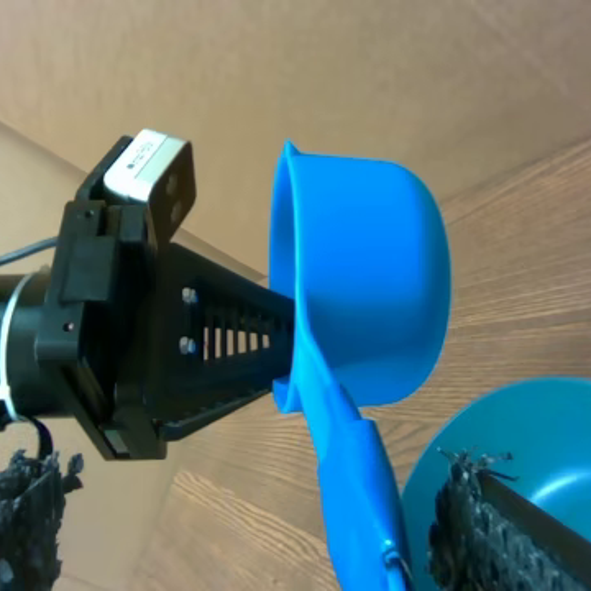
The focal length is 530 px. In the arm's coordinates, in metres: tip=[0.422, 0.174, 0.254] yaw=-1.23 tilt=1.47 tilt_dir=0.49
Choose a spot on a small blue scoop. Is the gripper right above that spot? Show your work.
Small blue scoop: pixel (361, 255)
Going straight down, the gripper lands: right of the picture
Offset right in the picture ≈ 0.022 m, ignoring height (the point only appears left of the landing spot because of the viewpoint)
Offset up in the picture ≈ 0.069 m
Picture right, in the arm's axes = (cos(yaw), sin(yaw)) = (cos(-1.23), sin(-1.23)) = (0.334, -0.942)
Picture up, in the arm's axes = (-sin(yaw), cos(yaw)) = (0.942, 0.334)
Move = offset right · picture right + offset up · picture up = 0.022 · (0.334, -0.942) + 0.069 · (0.942, 0.334) = (0.072, 0.002) m
New position = tip + move = (0.422, 0.174) + (0.072, 0.002) = (0.494, 0.176) m
Length of the move = √(0.072² + 0.002²) = 0.072 m
Lined up (within 0.02 m)? 0.072 ≥ 0.02, so no
